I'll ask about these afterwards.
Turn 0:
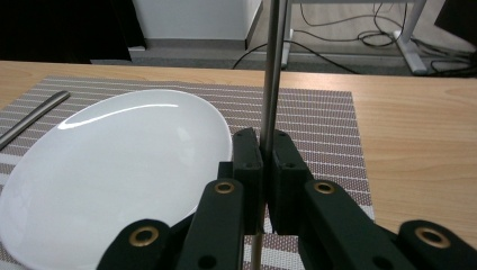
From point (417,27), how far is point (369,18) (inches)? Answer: 13.5
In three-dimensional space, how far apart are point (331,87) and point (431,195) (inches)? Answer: 6.2
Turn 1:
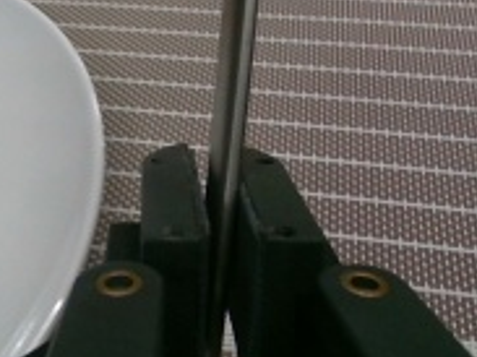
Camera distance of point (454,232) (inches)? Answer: 6.5
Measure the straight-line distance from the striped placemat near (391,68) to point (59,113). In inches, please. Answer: 4.4
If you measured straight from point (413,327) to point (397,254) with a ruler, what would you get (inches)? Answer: 3.8
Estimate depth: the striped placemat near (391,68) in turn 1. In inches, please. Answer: 7.8
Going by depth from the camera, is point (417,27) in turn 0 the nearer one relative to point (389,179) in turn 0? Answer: no
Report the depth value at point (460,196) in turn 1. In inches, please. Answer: 6.7
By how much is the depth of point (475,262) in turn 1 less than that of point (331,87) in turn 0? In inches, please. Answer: 5.6
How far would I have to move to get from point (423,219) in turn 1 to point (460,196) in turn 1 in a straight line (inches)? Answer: 0.6
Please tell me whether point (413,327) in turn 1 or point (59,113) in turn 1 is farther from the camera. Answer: point (59,113) in turn 1
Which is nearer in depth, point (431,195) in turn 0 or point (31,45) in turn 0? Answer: point (431,195) in turn 0
